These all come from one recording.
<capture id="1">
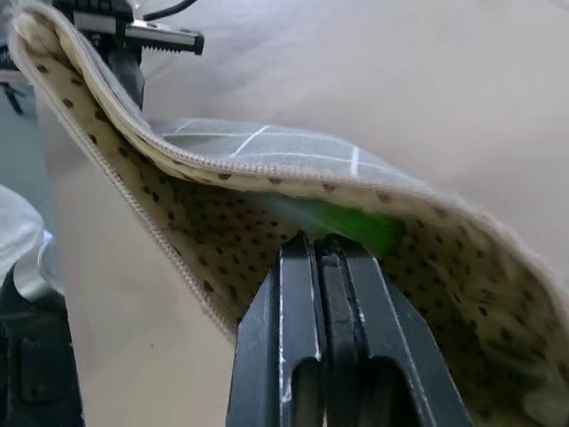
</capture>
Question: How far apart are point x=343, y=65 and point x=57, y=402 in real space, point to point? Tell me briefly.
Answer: Approximately 363 mm.

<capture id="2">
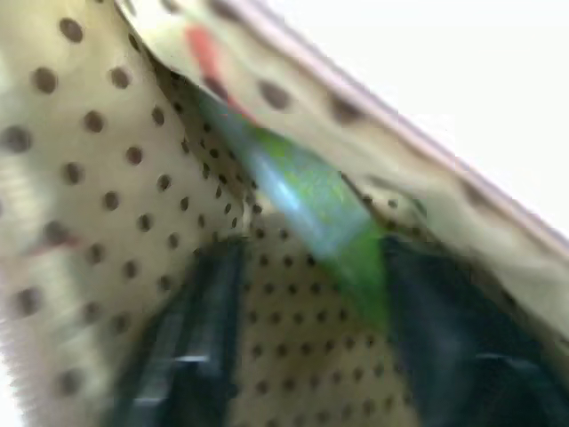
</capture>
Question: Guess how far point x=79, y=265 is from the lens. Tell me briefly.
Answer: Around 63 mm.

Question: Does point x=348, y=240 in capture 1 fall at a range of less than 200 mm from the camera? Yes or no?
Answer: yes

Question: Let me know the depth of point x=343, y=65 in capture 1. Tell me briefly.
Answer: I'd say 270 mm.

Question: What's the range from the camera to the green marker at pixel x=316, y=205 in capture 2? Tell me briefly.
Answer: Maybe 109 mm.

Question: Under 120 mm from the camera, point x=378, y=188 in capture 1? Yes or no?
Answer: yes

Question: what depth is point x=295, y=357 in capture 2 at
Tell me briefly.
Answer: Roughly 107 mm from the viewpoint.

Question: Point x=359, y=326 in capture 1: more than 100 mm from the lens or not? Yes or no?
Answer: no

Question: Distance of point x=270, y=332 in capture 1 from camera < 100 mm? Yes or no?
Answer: yes

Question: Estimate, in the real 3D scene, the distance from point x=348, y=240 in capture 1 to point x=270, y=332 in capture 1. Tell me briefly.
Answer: Estimated: 31 mm.

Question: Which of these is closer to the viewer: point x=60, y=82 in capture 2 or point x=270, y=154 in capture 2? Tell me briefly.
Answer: Should be point x=60, y=82 in capture 2.

